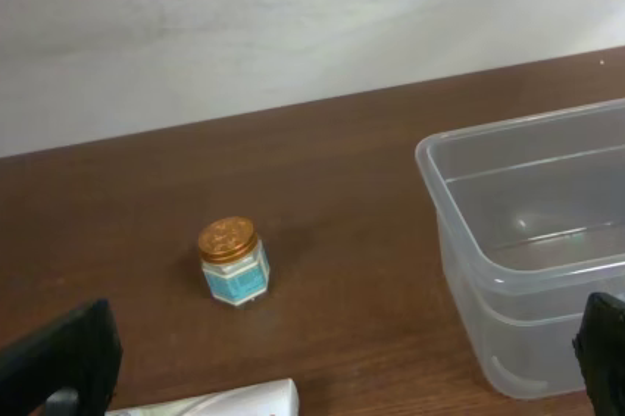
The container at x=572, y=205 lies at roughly 33.7 cm from the camera.
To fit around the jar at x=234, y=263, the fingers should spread 4.1 cm.
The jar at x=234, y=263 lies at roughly 31.4 cm from the camera.
